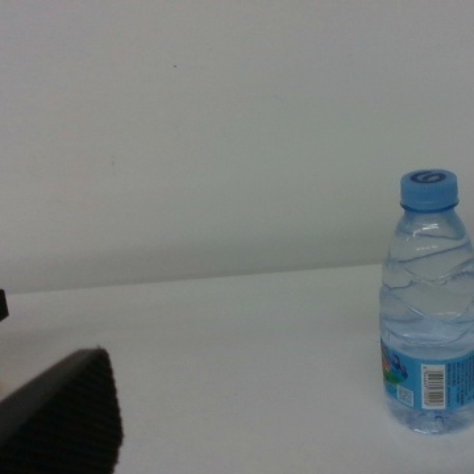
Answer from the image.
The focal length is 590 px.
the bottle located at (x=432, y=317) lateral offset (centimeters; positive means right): 5.2
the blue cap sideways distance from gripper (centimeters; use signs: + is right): 4.6
